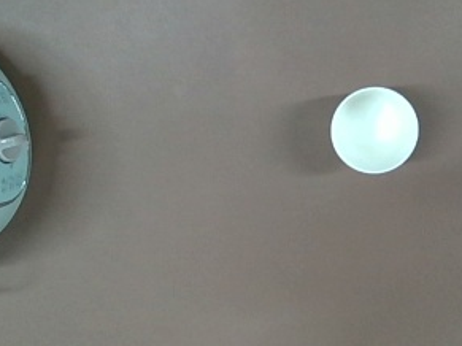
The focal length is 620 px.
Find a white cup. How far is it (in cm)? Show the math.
Location: (375, 126)
Edge pixels: (331, 130), (418, 130)
Apparent size = 418 − 331 = 87 px
Real size ≈ 8.0 cm
Depth = focal length × real size ÷ apparent size = 620 × 8.0 ÷ 87 = 57.0 cm
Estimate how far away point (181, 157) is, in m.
0.64
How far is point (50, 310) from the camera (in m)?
0.67
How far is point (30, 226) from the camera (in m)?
0.65
